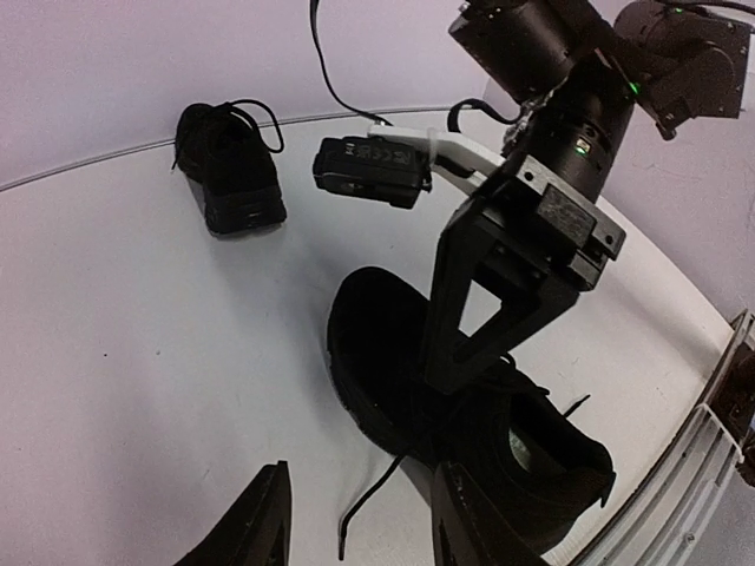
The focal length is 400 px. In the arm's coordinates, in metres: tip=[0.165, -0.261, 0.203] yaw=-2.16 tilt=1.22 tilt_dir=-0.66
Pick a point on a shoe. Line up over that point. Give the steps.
Shoe: at (221, 150)
Going straight down, the gripper lands at: (309, 546)
Offset right in the image ≈ -0.139 m
Offset up in the image ≈ 0.344 m
Image right, in the arm's axes = (cos(yaw), sin(yaw)) = (cos(-2.16), sin(-2.16)) = (-0.556, -0.831)
Image up, in the arm's axes = (-sin(yaw), cos(yaw)) = (0.831, -0.556)
Move = offset right * image right + offset up * image up = -0.139 * (-0.556, -0.831) + 0.344 * (0.831, -0.556) = (0.363, -0.076) m
New position = tip + move = (0.165, -0.261) + (0.363, -0.076) = (0.528, -0.337) m
Distance to move = sqrt(0.363^2 + (-0.076)^2) = 0.371 m
Lined up already (within 0.02 m)? 0.371 >= 0.02, so no
